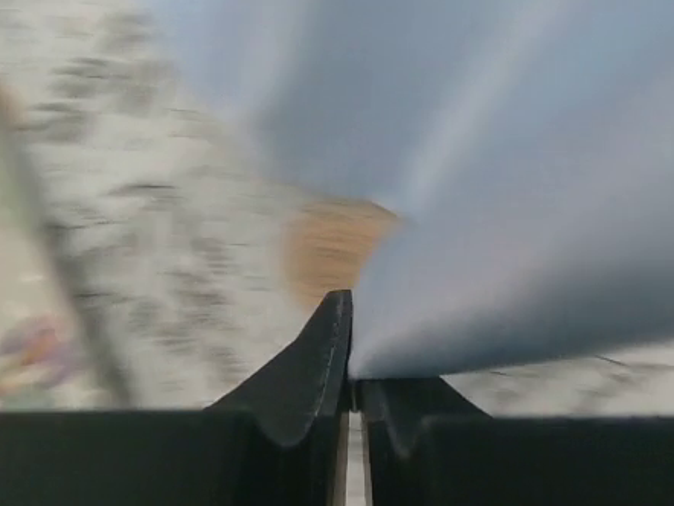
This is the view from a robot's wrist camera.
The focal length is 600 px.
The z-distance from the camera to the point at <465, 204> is 7.2 in.
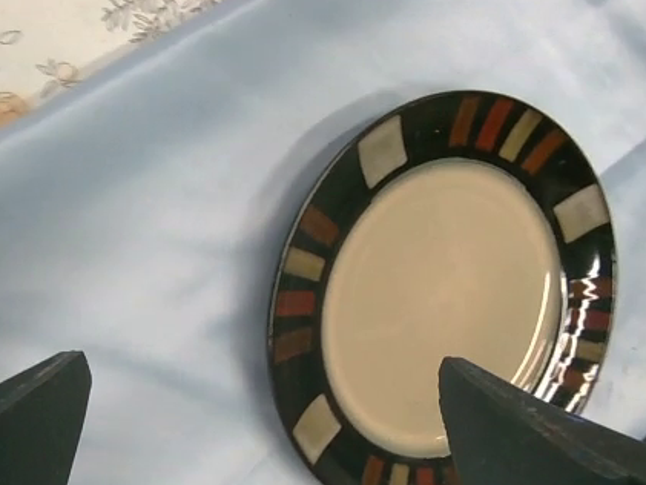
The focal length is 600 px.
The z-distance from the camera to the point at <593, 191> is 13.8 in.
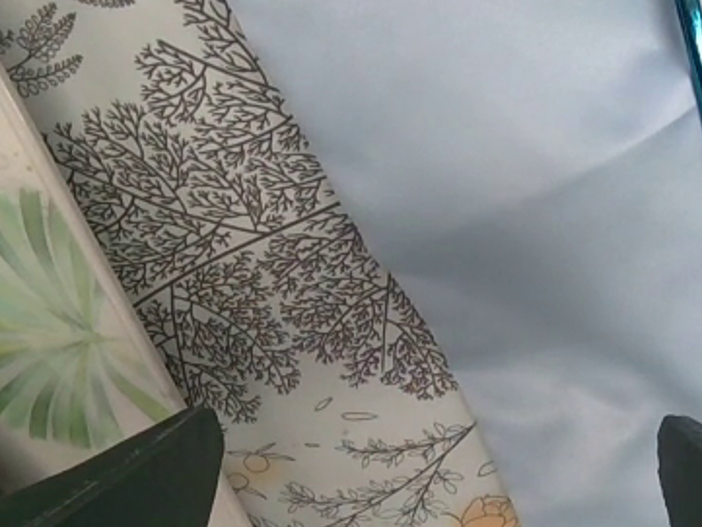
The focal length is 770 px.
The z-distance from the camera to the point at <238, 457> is 8.1 in.
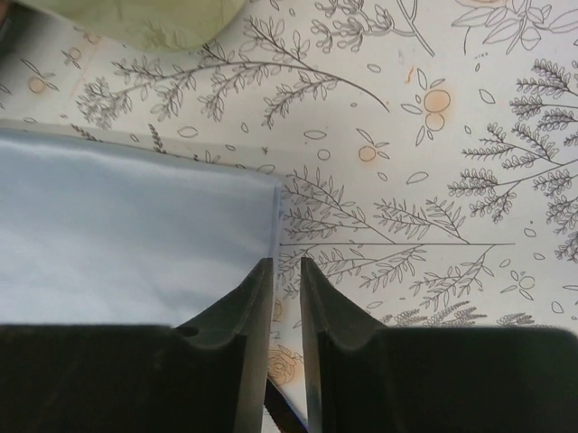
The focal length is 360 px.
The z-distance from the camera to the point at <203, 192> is 7.5 in.
